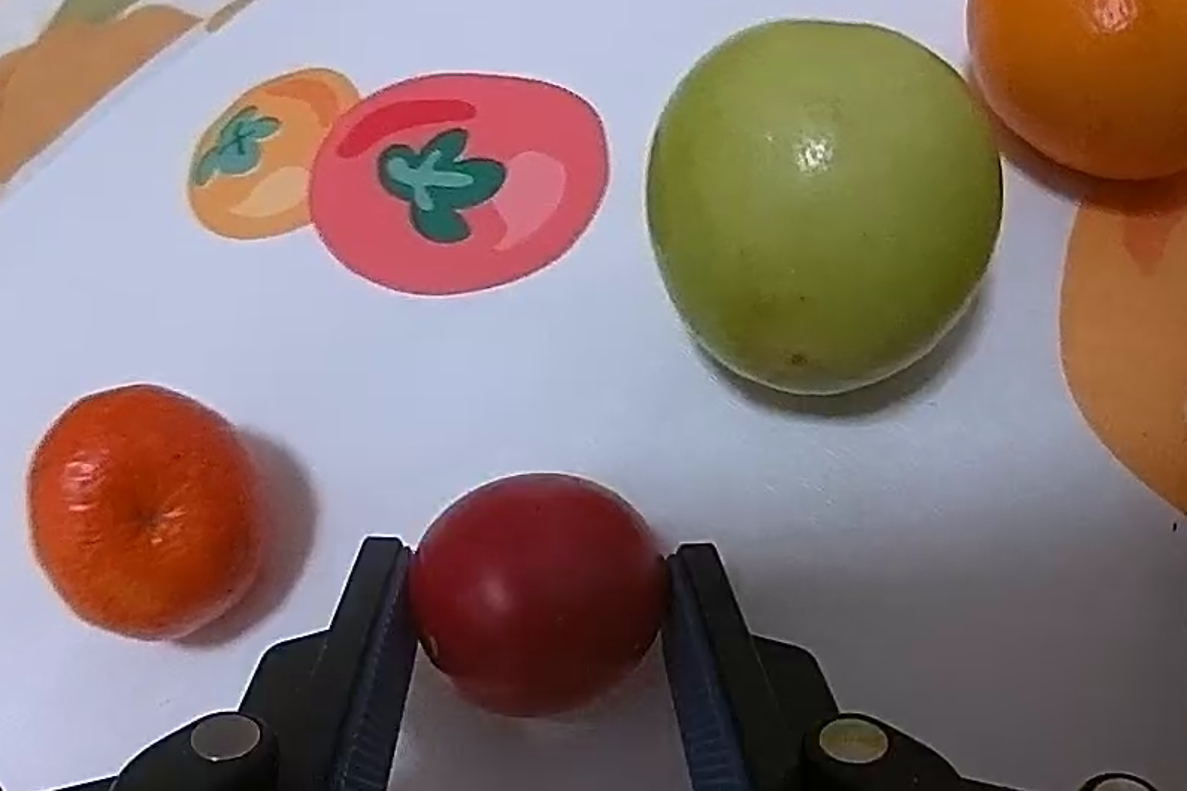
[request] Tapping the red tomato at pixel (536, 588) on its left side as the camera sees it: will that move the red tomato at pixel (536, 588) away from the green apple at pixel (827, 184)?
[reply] no
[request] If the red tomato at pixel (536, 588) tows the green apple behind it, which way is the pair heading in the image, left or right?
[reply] left
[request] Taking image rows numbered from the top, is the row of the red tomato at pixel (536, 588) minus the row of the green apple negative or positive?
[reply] positive
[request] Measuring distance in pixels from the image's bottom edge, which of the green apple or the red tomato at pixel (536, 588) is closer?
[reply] the red tomato
